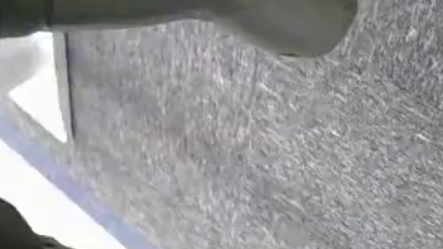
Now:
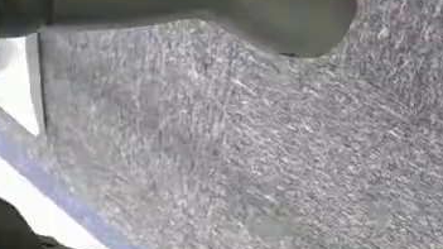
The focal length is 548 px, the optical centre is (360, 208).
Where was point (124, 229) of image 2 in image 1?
[149, 235]
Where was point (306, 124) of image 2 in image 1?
[332, 128]
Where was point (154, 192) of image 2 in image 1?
[179, 198]
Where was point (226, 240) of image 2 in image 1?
[251, 246]
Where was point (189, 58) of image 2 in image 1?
[215, 63]
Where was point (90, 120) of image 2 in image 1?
[116, 127]
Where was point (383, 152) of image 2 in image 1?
[410, 156]
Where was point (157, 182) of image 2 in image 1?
[182, 188]
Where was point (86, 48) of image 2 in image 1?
[113, 54]
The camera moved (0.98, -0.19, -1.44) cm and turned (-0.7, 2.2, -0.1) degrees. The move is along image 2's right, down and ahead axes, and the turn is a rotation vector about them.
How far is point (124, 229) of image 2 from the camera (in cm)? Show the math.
Same point in image 1: (149, 235)
Lens distortion: small
With the camera's turn undone = (149, 235) rotated by (0.7, -2.2, 0.1) degrees = (125, 228)
Disparity in x = 125 - 124 = 1 px, too small to triangulate
Depth ≈ 136.6 cm
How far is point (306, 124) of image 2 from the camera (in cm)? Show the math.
Same point in image 1: (332, 128)
Lens distortion: small
With the camera's turn undone = (332, 128) rotated by (0.7, -2.2, 0.1) degrees = (311, 121)
Disparity in x = 311 - 306 = 5 px, too small to triangulate
Depth ≈ 87.0 cm
